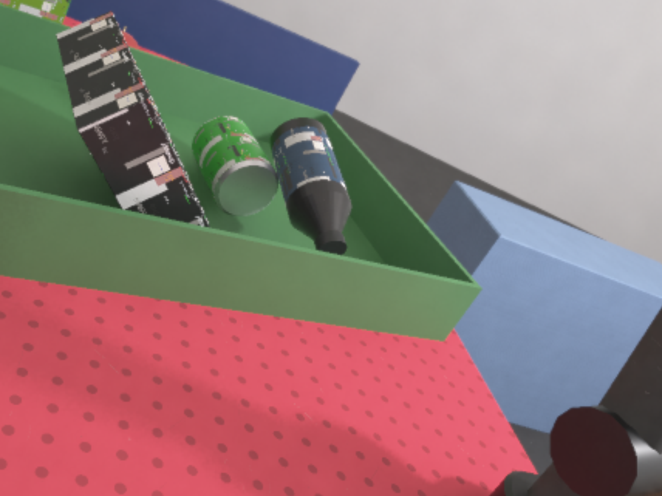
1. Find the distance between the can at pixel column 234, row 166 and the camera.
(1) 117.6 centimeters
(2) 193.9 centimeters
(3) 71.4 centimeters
3
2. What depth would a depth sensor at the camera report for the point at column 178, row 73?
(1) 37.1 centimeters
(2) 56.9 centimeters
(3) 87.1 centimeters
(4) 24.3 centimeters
3
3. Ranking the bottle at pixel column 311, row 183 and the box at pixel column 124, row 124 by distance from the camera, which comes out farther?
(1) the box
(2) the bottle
2
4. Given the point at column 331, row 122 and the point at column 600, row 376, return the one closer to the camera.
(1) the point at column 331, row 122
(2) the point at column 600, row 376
1
